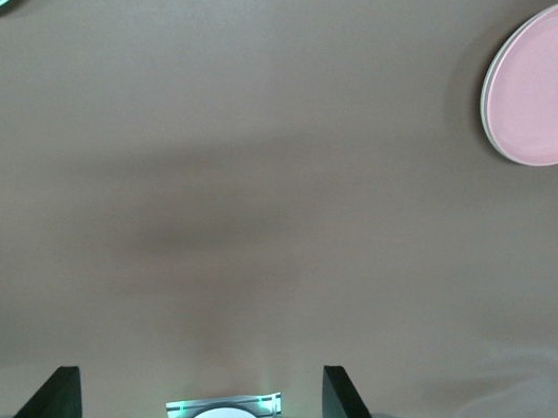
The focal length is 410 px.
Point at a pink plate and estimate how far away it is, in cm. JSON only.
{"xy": [532, 89], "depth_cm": 52.4}
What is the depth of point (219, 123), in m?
0.519
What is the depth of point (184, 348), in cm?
64.7
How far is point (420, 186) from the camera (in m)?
0.570
